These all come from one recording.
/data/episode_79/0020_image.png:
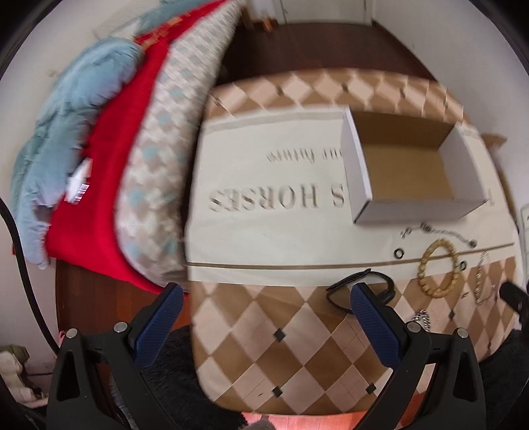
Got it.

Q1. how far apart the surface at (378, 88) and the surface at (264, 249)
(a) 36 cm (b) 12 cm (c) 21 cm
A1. a

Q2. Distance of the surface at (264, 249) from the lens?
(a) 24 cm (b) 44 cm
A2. a

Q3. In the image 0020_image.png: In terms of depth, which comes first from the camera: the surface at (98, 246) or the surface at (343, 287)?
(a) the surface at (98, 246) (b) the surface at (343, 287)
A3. b

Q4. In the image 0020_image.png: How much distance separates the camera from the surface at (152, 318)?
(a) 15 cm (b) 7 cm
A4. b

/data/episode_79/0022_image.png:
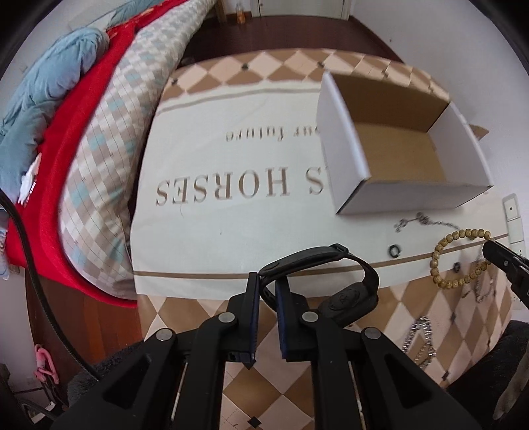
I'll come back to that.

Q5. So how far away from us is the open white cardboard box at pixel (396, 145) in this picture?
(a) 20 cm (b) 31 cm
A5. a

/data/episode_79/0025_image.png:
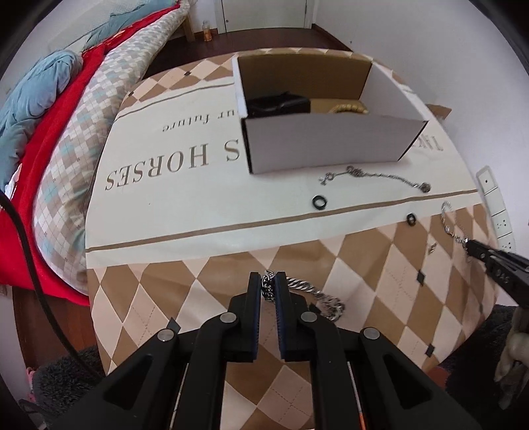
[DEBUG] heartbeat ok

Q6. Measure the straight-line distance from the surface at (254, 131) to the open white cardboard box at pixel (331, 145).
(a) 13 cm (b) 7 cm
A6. b

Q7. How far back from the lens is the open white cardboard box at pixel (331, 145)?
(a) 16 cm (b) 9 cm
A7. a

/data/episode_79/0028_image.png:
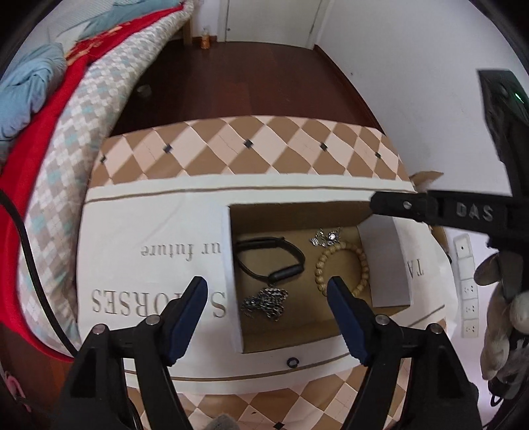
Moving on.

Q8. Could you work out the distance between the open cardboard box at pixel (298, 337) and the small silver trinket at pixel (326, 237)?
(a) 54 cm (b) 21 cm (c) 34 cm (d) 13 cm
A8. d

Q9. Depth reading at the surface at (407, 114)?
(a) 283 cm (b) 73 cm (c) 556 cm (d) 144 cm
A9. b

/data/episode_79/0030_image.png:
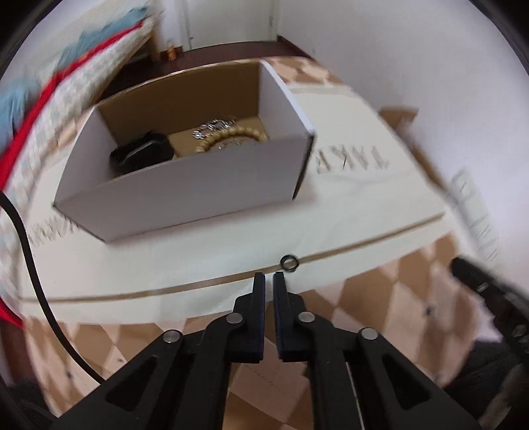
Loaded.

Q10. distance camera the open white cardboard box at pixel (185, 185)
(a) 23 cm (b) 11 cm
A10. b

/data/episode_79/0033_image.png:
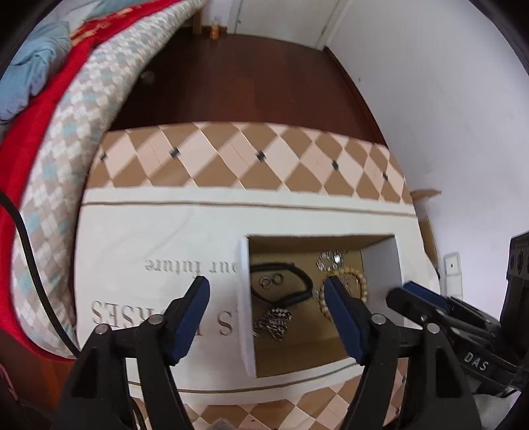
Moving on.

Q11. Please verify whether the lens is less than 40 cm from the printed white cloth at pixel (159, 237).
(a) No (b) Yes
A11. b

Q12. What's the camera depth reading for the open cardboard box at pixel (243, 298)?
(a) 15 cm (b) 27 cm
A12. a

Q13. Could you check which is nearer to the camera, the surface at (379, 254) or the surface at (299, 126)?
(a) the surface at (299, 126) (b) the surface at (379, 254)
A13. b

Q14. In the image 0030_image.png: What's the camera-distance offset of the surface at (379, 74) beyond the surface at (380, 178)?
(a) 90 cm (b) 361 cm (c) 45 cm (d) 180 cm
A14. c

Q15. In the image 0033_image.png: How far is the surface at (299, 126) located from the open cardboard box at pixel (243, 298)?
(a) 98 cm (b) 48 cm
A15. a

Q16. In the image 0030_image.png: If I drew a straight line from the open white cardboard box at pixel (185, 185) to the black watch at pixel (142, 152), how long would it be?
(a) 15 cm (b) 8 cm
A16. b

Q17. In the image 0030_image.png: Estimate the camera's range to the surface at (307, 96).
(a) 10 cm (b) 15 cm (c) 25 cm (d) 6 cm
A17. c

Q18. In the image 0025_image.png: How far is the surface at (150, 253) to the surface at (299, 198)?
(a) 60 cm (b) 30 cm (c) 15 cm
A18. c

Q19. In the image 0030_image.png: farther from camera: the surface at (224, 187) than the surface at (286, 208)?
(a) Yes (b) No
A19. b

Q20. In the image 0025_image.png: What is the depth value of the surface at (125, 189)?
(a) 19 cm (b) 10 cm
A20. a

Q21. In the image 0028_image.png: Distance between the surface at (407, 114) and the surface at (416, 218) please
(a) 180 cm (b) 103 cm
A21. b

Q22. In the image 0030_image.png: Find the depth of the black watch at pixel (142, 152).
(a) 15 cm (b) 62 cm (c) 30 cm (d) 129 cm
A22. a

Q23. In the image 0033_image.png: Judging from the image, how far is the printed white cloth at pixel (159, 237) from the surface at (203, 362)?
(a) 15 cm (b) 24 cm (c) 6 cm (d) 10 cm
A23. a

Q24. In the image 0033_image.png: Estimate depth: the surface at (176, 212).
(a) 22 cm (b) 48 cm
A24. a

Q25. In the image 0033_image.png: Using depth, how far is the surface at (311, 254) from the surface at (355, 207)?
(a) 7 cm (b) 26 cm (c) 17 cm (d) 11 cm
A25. d

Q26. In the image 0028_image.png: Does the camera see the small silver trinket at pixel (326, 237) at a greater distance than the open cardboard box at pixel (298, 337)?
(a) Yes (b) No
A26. a

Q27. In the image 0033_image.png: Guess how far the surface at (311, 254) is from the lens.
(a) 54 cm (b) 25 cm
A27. b

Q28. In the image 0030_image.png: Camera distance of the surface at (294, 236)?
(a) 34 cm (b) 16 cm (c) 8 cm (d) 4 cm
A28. b

